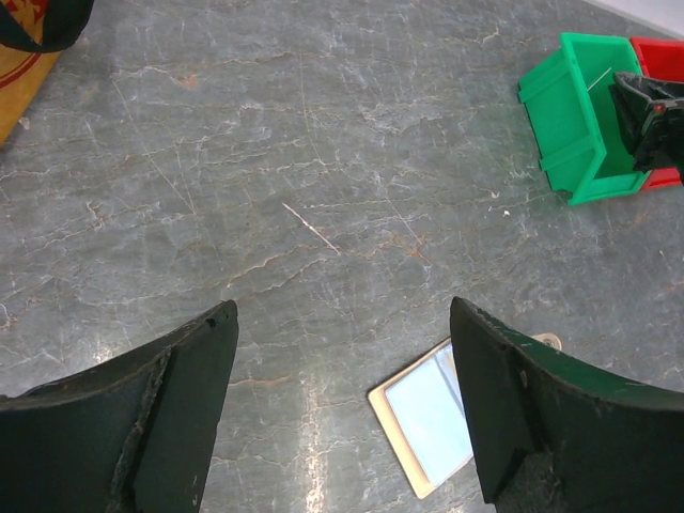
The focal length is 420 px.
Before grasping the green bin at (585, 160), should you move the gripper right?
Yep
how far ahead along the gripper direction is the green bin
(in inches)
11.5 inches
